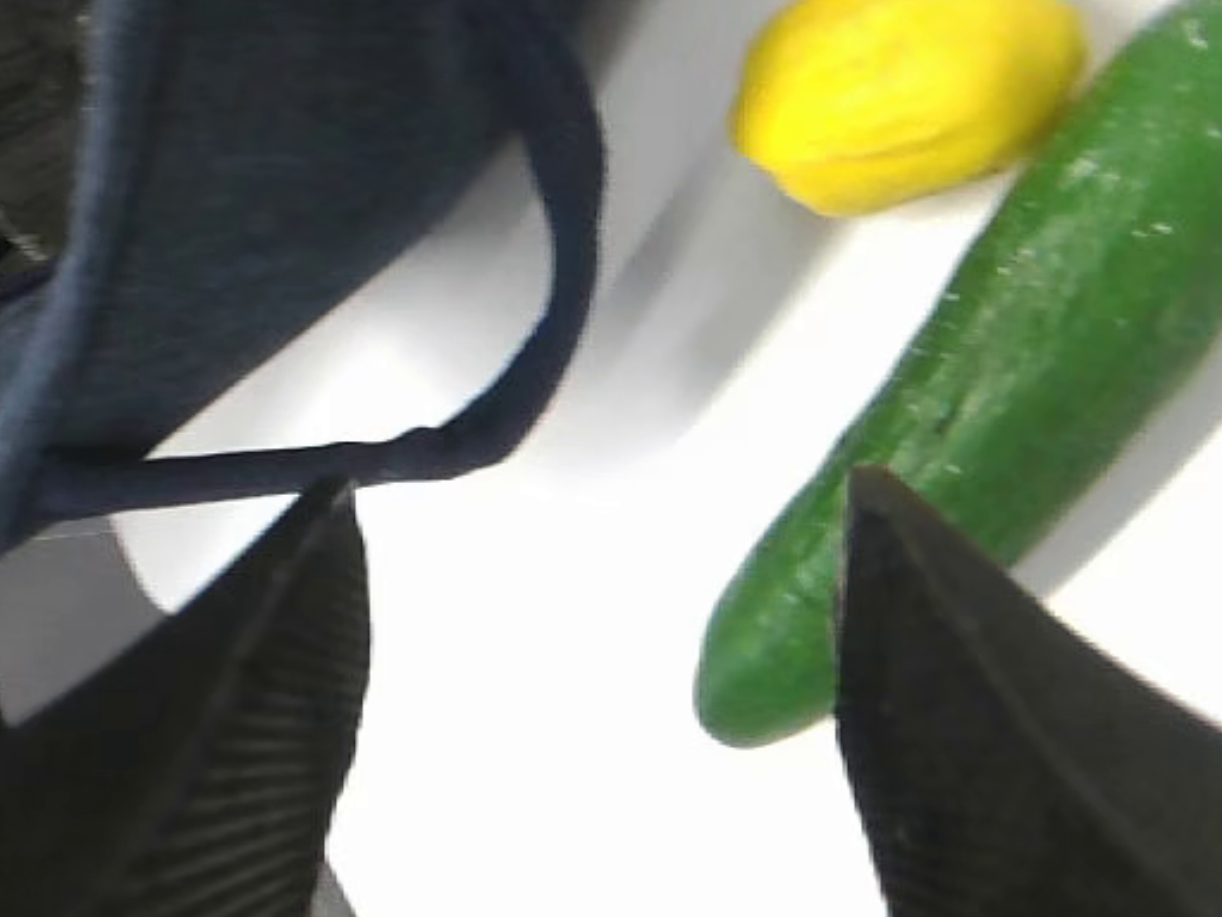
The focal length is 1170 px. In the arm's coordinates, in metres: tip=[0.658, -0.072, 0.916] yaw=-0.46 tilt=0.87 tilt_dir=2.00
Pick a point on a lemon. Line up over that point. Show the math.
Lemon: at (908, 79)
Spot straight below the gripper: (998, 484)
Error right in the image: about -0.011 m
Error up in the image: about 0.070 m
Image right, in the arm's axes = (cos(yaw), sin(yaw)) = (cos(-0.46), sin(-0.46)) = (0.896, -0.444)
Image up, in the arm's axes = (-sin(yaw), cos(yaw)) = (0.444, 0.896)
Move = error right * image right + error up * image up = -0.011 * (0.896, -0.444) + 0.070 * (0.444, 0.896) = (0.021, 0.068) m
Goal = tip + move = (0.658, -0.072) + (0.021, 0.068) = (0.679, -0.004) m
Distance to move = sqrt(0.021^2 + 0.068^2) = 0.071 m
Already lined up (within 0.02 m)? 0.071 >= 0.02, so no
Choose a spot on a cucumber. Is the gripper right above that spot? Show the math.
Cucumber: at (1103, 278)
Spot straight below the gripper: (998, 484)
Error right in the image: about 0.019 m
Error up in the image: about 0.034 m
Image right, in the arm's axes = (cos(yaw), sin(yaw)) = (cos(-0.46), sin(-0.46)) = (0.896, -0.444)
Image up, in the arm's axes = (-sin(yaw), cos(yaw)) = (0.444, 0.896)
Move = error right * image right + error up * image up = 0.019 * (0.896, -0.444) + 0.034 * (0.444, 0.896) = (0.032, 0.022) m
Goal = tip + move = (0.658, -0.072) + (0.032, 0.022) = (0.690, -0.050) m
Distance to move = sqrt(0.032^2 + 0.022^2) = 0.039 m
Lined up (within 0.02 m)? 0.039 >= 0.02, so no
